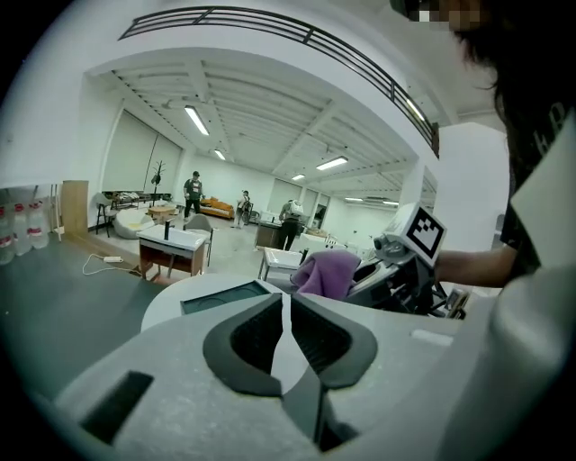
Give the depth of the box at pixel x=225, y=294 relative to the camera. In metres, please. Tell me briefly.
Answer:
Roughly 0.35 meters.
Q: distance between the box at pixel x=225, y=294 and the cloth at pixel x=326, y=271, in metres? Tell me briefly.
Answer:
I'd say 0.32 meters.
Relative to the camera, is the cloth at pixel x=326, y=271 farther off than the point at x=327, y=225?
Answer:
No
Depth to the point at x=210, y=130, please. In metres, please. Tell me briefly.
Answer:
I'd estimate 3.01 meters.
